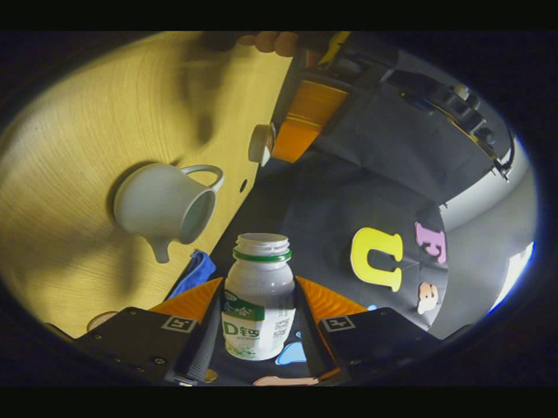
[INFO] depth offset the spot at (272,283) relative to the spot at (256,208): -23 inches.
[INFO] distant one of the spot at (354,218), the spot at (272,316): The spot at (354,218).
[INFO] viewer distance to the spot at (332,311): 4 inches.
